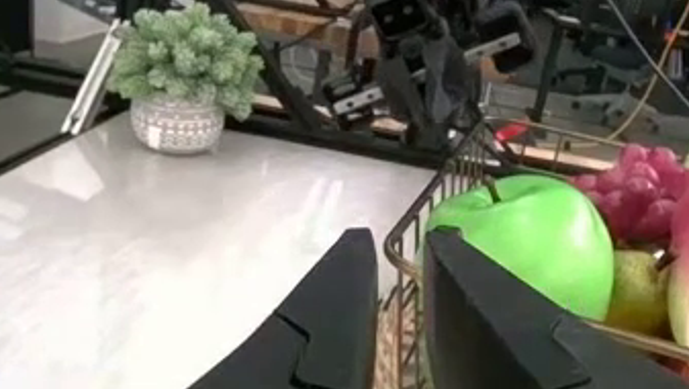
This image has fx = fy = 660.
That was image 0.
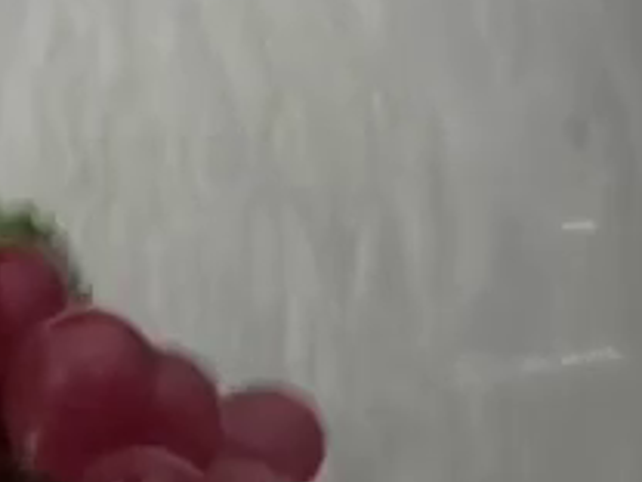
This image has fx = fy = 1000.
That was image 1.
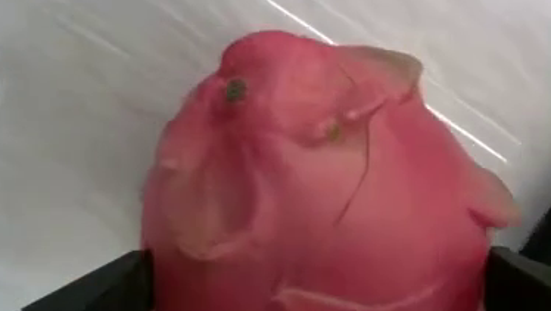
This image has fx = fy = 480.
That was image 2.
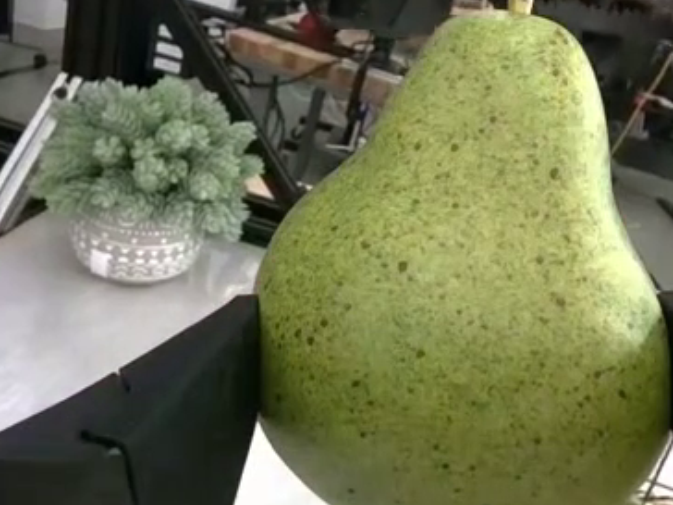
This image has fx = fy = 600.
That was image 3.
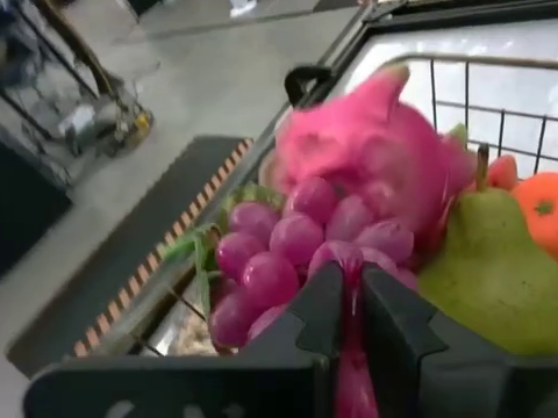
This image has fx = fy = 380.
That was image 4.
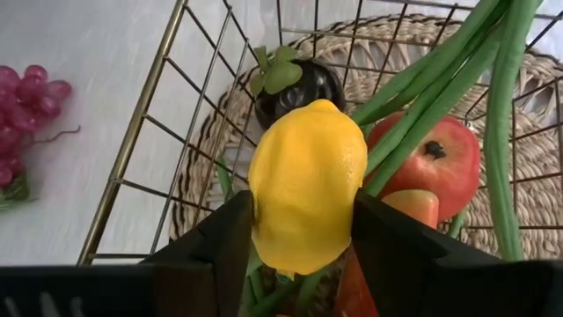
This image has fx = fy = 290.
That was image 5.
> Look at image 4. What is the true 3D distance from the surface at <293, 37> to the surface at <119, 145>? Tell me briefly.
About 149.6 cm, straight-line.
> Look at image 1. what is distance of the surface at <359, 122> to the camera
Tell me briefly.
19.7 cm or so.
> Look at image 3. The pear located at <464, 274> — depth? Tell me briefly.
Looks like 8.5 cm.
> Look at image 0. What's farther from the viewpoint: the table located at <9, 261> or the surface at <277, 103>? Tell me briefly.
the surface at <277, 103>
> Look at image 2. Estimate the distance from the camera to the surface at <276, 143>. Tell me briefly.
Looks like 8.4 cm.
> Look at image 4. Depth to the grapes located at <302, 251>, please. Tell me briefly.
Depth: 13.8 cm.
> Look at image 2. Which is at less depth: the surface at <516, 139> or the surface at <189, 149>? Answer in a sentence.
The surface at <189, 149> is closer.
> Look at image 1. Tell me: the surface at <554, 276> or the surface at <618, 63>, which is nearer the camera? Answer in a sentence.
The surface at <554, 276> is nearer.
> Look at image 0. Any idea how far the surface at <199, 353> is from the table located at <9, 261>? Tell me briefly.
Roughly 15.9 cm.
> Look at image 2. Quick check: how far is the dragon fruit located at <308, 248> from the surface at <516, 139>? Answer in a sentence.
It's about 12.9 cm.
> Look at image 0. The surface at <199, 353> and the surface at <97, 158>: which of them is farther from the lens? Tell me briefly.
The surface at <97, 158>.
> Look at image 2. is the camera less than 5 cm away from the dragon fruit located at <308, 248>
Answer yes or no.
No
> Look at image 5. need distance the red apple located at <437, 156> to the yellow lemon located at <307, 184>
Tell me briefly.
roughly 9.5 cm
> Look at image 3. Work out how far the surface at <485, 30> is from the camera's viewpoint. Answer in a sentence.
It's 9.3 cm away.
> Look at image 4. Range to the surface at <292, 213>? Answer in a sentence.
I'd estimate 14.8 cm.
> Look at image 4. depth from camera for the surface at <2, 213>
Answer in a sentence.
It's about 216.6 cm away.
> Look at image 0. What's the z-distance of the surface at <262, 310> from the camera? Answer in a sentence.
The depth is 44.0 cm.
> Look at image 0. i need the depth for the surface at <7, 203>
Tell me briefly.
52.2 cm, roughly.
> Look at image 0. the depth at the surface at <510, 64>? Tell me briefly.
55.8 cm or so.
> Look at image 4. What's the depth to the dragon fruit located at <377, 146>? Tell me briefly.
Close to 15.0 cm.
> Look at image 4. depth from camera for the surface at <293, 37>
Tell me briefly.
About 283.8 cm from the camera.
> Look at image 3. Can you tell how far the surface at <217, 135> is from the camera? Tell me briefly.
Close to 43.7 cm.
